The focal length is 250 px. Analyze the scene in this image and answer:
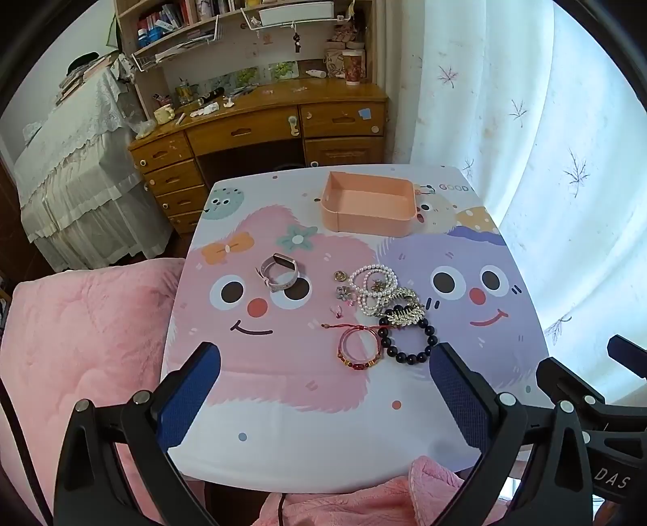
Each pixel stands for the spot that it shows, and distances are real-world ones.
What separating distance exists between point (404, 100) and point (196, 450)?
3.313 feet

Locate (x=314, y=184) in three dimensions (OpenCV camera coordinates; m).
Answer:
(-0.018, -0.208, 0.549)

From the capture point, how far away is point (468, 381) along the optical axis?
0.247ft

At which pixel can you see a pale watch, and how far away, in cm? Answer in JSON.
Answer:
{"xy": [281, 275], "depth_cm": 41.6}

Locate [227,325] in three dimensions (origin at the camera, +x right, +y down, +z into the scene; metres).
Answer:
(-0.150, 0.082, 0.371)

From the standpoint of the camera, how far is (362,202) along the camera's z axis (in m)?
0.498

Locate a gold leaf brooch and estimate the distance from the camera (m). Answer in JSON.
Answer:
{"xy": [400, 312], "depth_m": 0.346}

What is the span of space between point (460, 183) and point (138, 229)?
1.460 m

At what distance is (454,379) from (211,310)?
1.270ft

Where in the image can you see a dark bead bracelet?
[409, 340]

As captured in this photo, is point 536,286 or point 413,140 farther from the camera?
point 413,140

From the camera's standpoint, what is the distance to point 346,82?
874 millimetres

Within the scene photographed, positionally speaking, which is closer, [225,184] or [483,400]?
[483,400]

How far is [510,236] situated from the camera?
1.310 feet

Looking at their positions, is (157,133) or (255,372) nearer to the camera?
(255,372)

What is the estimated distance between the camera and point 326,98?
30.12 inches

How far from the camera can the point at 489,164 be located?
42.2cm

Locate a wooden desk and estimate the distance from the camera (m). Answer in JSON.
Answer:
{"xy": [263, 126], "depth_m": 0.848}

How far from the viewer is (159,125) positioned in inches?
33.69

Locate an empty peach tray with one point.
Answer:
[369,208]

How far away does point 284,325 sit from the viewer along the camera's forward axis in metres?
0.367

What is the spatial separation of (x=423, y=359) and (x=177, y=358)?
1.240ft

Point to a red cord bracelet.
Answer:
(358,350)
